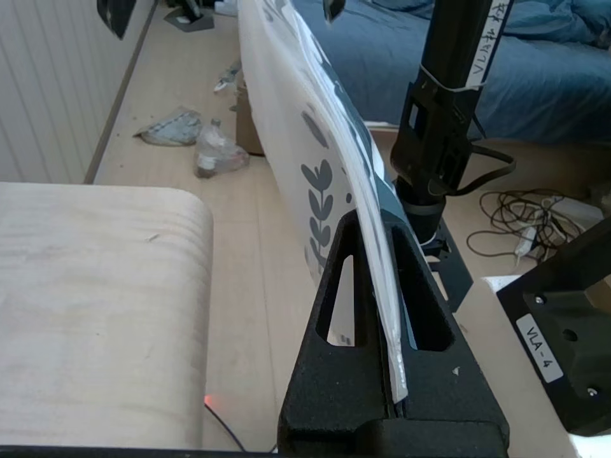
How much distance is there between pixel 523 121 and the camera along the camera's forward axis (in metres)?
1.52

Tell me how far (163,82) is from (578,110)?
2253 millimetres

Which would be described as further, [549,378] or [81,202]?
[81,202]

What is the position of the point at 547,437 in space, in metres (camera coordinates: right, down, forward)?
(0.128, 0.111, 0.209)

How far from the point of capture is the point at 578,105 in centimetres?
148.6

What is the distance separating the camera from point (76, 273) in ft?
1.09

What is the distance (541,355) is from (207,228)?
12.35 inches

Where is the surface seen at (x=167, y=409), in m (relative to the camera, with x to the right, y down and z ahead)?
(-0.085, 0.113, 0.265)

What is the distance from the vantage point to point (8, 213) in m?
0.37

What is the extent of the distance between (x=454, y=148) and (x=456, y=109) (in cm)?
5.6

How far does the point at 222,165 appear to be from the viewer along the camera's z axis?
6.124 ft

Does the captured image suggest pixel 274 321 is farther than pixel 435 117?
Yes

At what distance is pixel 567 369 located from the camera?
0.691ft

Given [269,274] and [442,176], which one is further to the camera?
[269,274]

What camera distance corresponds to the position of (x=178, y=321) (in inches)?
12.38

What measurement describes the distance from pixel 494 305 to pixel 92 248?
31.1 cm

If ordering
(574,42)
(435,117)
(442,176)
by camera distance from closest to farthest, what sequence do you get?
1. (435,117)
2. (442,176)
3. (574,42)

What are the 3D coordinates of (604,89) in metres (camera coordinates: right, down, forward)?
(1.106, -0.517, 1.458)

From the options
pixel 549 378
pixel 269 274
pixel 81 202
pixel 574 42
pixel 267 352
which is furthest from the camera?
pixel 574 42

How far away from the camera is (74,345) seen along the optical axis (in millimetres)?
285

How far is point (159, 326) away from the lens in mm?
306

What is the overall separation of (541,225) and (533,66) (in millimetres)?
657

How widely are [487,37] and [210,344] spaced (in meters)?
0.99
